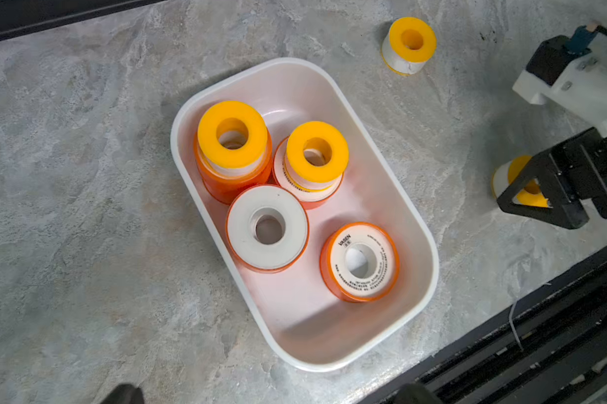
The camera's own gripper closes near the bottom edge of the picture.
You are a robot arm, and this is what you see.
**How much farther forward along the approach axis is the sealing tape located at (360, 255) than the fingertips in cm? Digits only.**
21.7

**Is the target, the sealing tape located at (360, 255), left or right of where the fingers are?**
right

